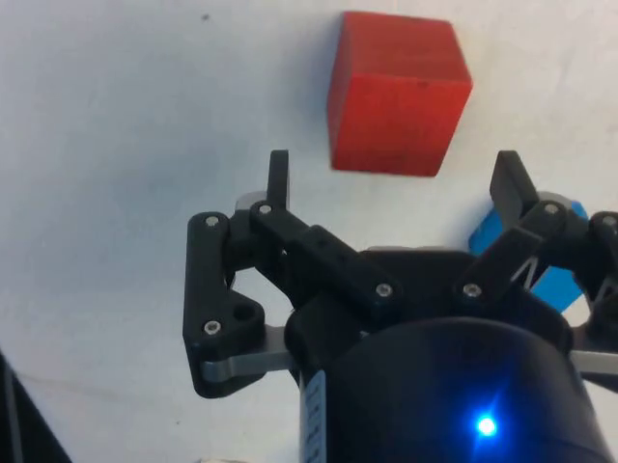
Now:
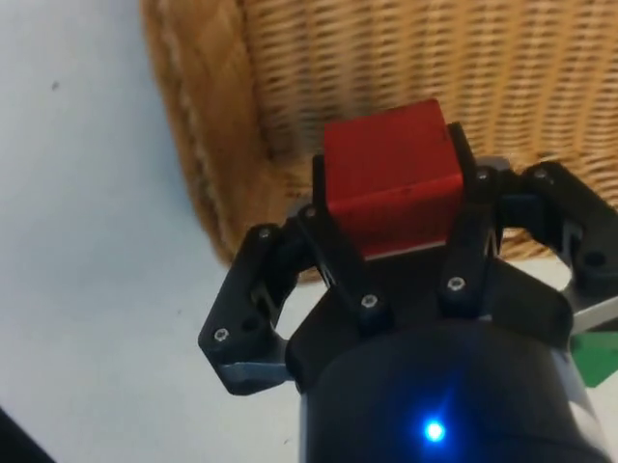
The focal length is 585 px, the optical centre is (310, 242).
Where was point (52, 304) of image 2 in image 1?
out of view
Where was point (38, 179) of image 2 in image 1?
out of view
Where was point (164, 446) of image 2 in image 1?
[126, 289]
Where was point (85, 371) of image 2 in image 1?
[29, 121]
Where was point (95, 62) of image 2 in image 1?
out of view
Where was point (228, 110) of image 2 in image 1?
out of view
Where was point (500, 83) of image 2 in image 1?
out of view
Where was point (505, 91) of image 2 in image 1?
out of view
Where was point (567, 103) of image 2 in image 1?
out of view
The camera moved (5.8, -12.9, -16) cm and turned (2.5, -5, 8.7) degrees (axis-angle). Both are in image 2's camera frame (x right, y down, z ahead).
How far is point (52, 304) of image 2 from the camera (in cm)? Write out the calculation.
In image 1: out of view, so can't triangulate
Depth ≈ 40.8 cm
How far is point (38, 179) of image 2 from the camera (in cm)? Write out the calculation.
In image 1: out of view, so can't triangulate
Depth ≈ 33.3 cm
